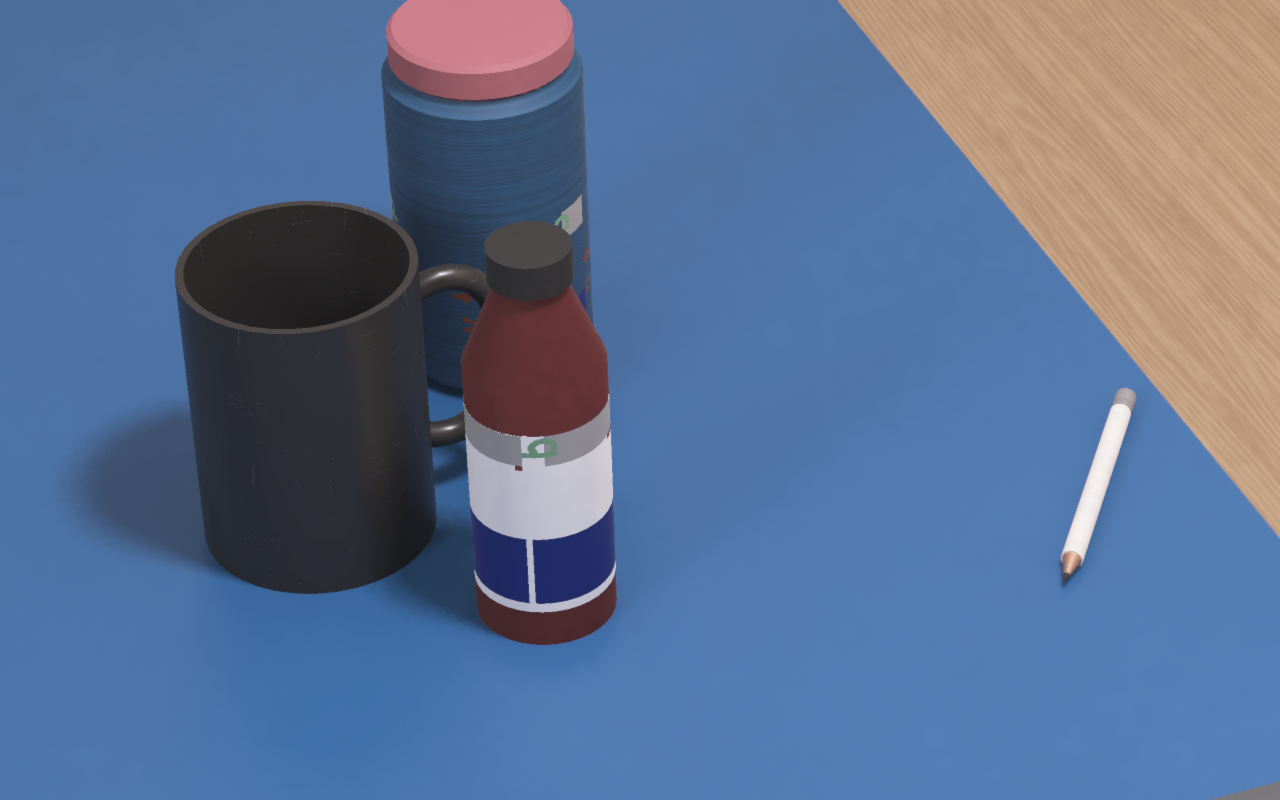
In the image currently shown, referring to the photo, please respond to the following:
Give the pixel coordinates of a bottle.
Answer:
(538, 445)

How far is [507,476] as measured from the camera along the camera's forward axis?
129.8cm

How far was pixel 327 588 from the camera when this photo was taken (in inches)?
53.77

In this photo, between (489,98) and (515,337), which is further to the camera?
(489,98)

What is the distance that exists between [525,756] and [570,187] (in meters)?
0.245

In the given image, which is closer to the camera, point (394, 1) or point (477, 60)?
point (477, 60)

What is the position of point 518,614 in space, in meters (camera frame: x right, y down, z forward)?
(-0.043, 0.076, 1.333)

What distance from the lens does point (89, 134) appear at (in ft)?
5.370

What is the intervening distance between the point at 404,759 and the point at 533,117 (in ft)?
0.836

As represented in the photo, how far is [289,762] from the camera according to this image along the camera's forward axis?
1290 millimetres

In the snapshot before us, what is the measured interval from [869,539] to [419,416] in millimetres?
173

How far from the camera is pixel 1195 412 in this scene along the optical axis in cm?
262.0

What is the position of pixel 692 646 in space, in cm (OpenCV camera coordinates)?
(1.9, 8.8, 133.6)

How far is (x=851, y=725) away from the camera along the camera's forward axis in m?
1.298

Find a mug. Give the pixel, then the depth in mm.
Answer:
(313, 399), 1317 mm

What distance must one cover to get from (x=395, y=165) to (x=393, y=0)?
12.56 inches

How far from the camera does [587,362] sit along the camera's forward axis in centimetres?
128.4

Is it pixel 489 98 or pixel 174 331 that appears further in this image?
pixel 174 331

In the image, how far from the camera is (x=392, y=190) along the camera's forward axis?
56.56 inches
